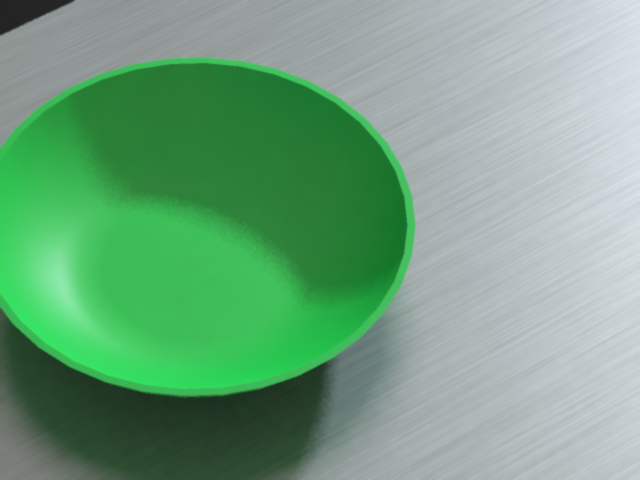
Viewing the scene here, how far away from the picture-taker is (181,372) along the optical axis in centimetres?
103.8

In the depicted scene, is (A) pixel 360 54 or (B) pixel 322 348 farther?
(A) pixel 360 54

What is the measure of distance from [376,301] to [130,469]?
108 mm

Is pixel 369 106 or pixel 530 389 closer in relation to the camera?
pixel 530 389

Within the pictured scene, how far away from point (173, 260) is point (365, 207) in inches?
2.98

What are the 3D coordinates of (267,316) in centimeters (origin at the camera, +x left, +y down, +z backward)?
(2.0, 2.9, -106.1)

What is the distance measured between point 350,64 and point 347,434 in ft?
0.60

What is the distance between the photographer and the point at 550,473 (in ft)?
3.36

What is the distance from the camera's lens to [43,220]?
1.08 metres

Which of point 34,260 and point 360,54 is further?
point 360,54

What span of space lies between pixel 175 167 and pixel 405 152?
92 mm

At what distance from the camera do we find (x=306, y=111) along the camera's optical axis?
3.603 ft

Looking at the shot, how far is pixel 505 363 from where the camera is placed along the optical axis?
105.5cm

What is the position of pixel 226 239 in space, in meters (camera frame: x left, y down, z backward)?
(0.036, 0.000, -1.084)

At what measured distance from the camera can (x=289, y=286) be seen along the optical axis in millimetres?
1070

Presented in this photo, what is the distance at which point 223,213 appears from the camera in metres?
1.09

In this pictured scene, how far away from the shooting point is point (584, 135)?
3.702 feet
